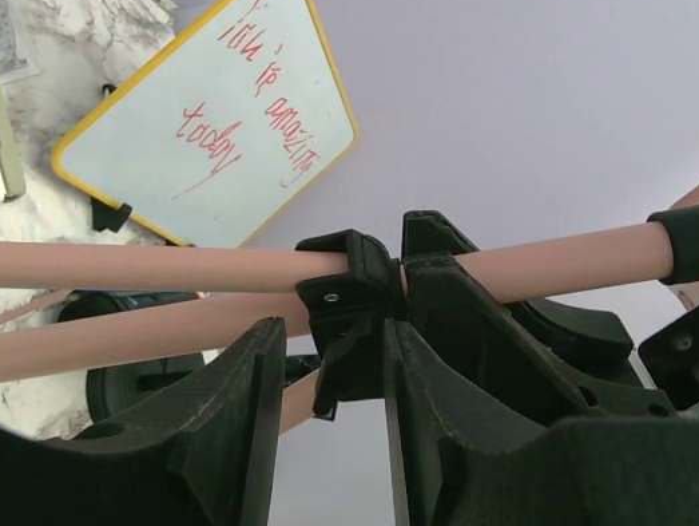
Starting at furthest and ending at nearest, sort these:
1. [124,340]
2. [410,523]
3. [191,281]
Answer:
[124,340] → [191,281] → [410,523]

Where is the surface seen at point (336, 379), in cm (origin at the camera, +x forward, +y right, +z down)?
(16.2, -0.4, 3.6)

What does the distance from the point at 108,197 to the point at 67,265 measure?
39.9cm

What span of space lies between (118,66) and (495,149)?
1.635ft

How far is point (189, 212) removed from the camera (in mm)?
619

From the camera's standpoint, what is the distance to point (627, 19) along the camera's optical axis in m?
0.707

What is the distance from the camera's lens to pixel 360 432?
2.565ft

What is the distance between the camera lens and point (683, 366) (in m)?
0.227

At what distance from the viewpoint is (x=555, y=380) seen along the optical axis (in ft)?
0.571

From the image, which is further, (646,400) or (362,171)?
(362,171)

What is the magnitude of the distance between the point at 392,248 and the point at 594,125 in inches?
12.89

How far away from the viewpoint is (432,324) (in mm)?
162

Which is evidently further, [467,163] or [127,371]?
[467,163]

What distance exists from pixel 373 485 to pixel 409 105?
56.4cm

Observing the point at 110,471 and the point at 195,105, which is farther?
the point at 195,105

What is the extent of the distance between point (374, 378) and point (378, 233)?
0.607 m

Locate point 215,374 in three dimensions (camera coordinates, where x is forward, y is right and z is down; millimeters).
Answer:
(99, -25, 21)

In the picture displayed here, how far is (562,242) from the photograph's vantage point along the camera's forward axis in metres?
0.169

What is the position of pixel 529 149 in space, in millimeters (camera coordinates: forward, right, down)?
(732, 254, -160)

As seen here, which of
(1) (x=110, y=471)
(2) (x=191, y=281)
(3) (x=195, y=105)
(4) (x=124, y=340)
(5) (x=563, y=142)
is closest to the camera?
(1) (x=110, y=471)

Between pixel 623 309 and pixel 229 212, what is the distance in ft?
1.780

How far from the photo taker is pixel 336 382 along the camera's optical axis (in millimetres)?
163

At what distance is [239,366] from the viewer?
0.338 feet
